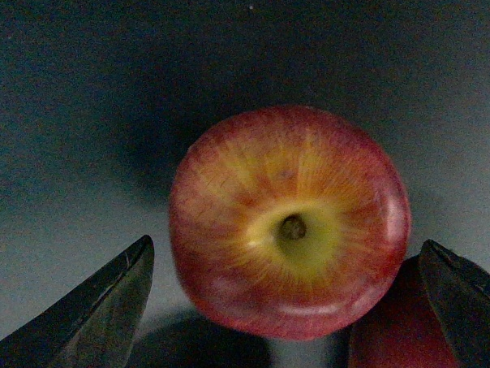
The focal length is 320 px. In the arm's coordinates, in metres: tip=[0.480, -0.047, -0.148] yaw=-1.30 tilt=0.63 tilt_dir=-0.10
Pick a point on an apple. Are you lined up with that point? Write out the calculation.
Apple: pixel (288, 222)
Spot straight below the gripper: (285, 249)
Gap right in the picture ≈ -0.002 m
Gap up in the picture ≈ 0.010 m
Picture right, in the arm's axes = (cos(yaw), sin(yaw)) = (cos(-1.30), sin(-1.30)) = (0.267, -0.964)
Picture up, in the arm's axes = (-sin(yaw), cos(yaw)) = (0.964, 0.267)
Move = gap right × picture right + gap up × picture up = -0.002 × (0.267, -0.964) + 0.010 × (0.964, 0.267) = (0.009, 0.005) m
Goal = tip + move = (0.480, -0.047) + (0.009, 0.005) = (0.489, -0.042) m
Length of the move = √(0.009² + 0.005²) = 0.010 m
Lined up (within 0.02 m)? 0.010 < 0.02, so yes
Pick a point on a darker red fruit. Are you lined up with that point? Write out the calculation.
Darker red fruit: pixel (389, 335)
Spot straight below the gripper: (285, 249)
Gap right in the picture ≈ 0.048 m
Gap up in the picture ≈ -0.036 m
Picture right, in the arm's axes = (cos(yaw), sin(yaw)) = (cos(-1.30), sin(-1.30)) = (0.267, -0.964)
Picture up, in the arm's axes = (-sin(yaw), cos(yaw)) = (0.964, 0.267)
Move = gap right × picture right + gap up × picture up = 0.048 × (0.267, -0.964) + (-0.036) × (0.964, 0.267) = (-0.022, -0.056) m
Goal = tip + move = (0.480, -0.047) + (-0.022, -0.056) = (0.458, -0.103) m
Length of the move = √((-0.022)² + (-0.056)²) = 0.060 m
Lined up (within 0.02 m)? 0.060 ≥ 0.02, so no
